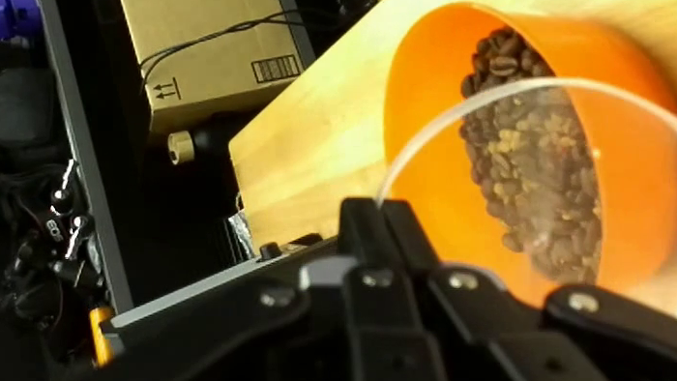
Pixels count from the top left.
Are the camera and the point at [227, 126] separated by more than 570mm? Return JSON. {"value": true}
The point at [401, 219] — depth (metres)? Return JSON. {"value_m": 0.157}
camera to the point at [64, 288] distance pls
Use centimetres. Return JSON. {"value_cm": 104.7}
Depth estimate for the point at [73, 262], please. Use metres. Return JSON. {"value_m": 1.033}
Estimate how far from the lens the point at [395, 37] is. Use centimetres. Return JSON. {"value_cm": 36.8}
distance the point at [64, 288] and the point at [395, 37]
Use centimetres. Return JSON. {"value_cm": 84.5}
